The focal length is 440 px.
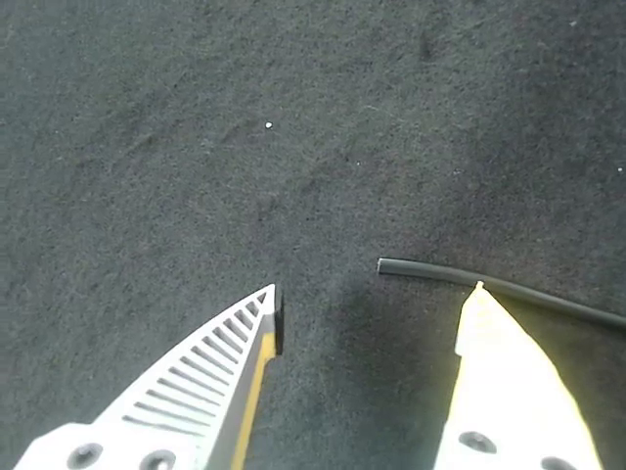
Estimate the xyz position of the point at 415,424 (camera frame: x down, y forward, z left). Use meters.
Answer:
(0.068, 0.157, -0.036)

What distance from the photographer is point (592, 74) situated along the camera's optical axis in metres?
0.17

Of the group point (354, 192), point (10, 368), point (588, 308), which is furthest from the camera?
point (10, 368)

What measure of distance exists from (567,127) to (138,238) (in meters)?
0.19

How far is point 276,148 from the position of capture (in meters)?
0.20

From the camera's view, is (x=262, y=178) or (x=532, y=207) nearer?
(x=532, y=207)

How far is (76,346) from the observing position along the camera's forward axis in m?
0.21

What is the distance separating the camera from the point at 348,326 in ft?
0.57

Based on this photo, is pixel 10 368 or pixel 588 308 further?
pixel 10 368

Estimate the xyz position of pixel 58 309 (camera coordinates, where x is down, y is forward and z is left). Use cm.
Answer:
(3.8, 21.8, 12.6)

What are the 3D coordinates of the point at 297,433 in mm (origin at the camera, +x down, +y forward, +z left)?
(76, 169, 6)

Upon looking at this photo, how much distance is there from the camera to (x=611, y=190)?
0.508ft

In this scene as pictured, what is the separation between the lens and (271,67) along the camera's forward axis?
0.21 meters

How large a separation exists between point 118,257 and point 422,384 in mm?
150

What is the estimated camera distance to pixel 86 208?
0.23m

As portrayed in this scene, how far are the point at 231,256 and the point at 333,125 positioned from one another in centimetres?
7.3

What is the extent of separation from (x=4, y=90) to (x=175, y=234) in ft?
0.56

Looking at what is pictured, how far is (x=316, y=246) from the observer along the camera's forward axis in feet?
0.60

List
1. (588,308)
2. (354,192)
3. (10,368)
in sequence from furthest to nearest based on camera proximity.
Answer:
(10,368)
(354,192)
(588,308)

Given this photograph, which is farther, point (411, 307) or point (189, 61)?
point (189, 61)

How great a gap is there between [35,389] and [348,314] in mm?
157

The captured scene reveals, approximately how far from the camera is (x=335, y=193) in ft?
0.61

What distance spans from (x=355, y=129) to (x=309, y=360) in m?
0.10
